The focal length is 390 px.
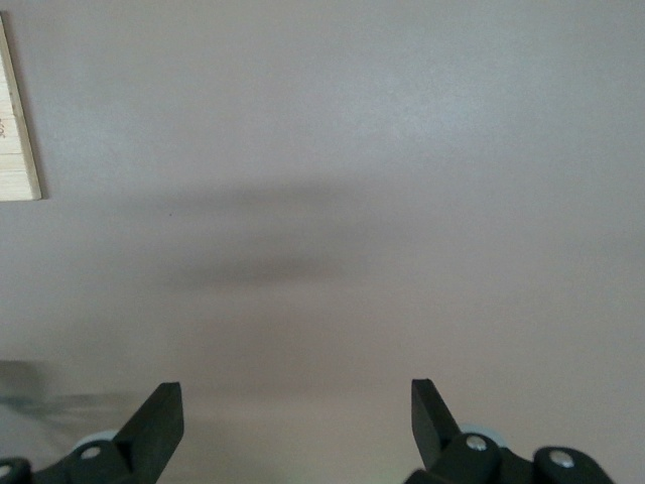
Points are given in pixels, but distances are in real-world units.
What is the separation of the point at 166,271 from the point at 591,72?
607mm

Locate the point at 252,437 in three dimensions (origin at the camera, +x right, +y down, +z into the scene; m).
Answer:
(-0.117, 0.312, 0.625)

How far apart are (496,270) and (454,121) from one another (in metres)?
0.206

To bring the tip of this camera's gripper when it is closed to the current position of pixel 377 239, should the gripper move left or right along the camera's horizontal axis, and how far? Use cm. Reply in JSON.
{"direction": "right", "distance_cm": 8.2}

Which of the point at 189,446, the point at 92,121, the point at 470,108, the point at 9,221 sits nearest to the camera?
the point at 470,108

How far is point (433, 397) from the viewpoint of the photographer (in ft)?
0.428

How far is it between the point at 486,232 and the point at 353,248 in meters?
0.177

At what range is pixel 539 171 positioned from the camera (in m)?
0.491

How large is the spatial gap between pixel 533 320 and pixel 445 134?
285mm

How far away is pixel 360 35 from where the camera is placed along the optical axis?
0.468m

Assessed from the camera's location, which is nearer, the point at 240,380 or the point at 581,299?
the point at 581,299

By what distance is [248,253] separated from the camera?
54.9 cm

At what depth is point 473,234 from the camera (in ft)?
1.697

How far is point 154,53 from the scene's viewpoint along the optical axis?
492mm

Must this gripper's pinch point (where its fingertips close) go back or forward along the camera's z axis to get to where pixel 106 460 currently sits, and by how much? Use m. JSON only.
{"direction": "back", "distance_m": 0.064}

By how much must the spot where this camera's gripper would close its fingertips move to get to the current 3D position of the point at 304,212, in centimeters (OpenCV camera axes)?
(-1.6, -10.2, 36.4)

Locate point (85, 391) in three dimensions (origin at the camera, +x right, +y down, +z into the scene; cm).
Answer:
(-39.0, 24.1, 62.8)

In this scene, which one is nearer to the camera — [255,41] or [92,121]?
[255,41]

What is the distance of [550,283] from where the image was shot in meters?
0.525

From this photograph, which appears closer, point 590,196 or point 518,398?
point 590,196

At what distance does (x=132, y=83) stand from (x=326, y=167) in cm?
27.4

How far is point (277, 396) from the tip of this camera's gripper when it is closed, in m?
0.478

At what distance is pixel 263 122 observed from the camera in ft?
1.650

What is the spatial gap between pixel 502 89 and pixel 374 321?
34.3cm

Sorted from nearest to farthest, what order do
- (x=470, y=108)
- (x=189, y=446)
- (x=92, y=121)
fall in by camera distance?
(x=470, y=108) < (x=92, y=121) < (x=189, y=446)

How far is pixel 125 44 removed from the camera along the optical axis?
49.2cm

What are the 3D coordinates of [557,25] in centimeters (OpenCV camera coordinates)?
(27.0, -25.3, 44.8)
